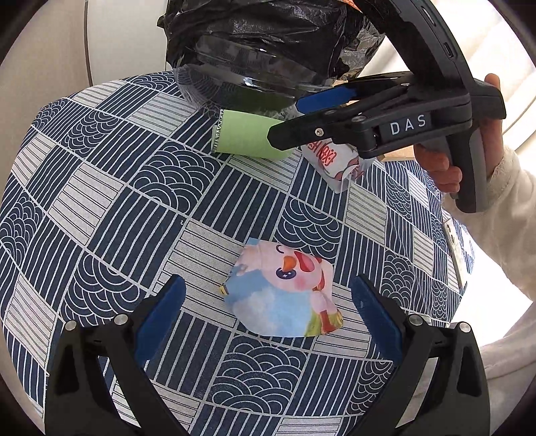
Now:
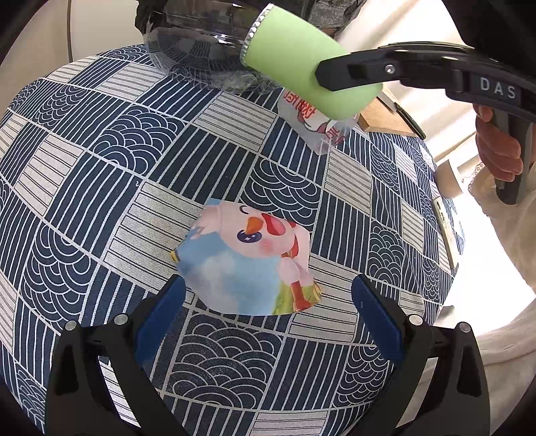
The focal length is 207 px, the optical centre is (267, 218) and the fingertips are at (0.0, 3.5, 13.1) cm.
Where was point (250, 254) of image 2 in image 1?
[287, 289]
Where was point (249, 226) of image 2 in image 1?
[285, 264]
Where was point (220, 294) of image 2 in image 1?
[263, 320]
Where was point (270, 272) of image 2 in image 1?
[304, 304]
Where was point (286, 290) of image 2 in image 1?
[316, 318]
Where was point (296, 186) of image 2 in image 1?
[321, 223]
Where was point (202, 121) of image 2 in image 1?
[236, 161]
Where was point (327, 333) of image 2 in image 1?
[344, 350]
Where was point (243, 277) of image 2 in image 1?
[280, 307]
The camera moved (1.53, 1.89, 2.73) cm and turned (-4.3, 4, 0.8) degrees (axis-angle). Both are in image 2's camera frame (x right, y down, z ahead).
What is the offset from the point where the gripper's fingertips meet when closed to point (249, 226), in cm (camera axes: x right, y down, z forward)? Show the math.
In image 1: (285, 264)
Lens distortion: small
Without the rotation = (285, 264) rotated by (4.3, -4, -0.8) degrees = (271, 248)
Parallax in x = 271 - 249 = 22 px
Pixels from centre = 271 - 267 = 4 px
Depth = (focal length * move right - pixels from centre * move ahead) / parallax = (207 * 1.53 - 4 * 2.73) / 22 = (316.71 - 10.92) / 22 = 305.79 / 22 = 13.9 cm
Right of the camera = (x - centre x) * depth / focal length = (249 - 267) * 13.9 / 207 = -1.2 cm
Down from the camera = (y - centre y) * depth / focal length = (226 - 218) * 13.9 / 207 = 0.5 cm
From the fingertips = (right, down, depth) - fingertips = (-1.2, 0.5, 13.9) - (0.0, 3.5, 13.1) = (-1.2, -3.0, 0.8) cm
Between the fingers? no
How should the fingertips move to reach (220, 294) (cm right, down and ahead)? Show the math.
In image 1: (263, 320)
Lens distortion: too large to triangulate
Depth by eye ≈ 11.1 cm
Right of the camera ≈ -2.7 cm
Down from the camera ≈ 4.4 cm
From the fingertips = (right, down, depth) - fingertips = (-2.7, 4.4, 11.1) - (0.0, 3.5, 13.1) = (-2.7, 0.9, -2.0) cm
Between the fingers? maybe
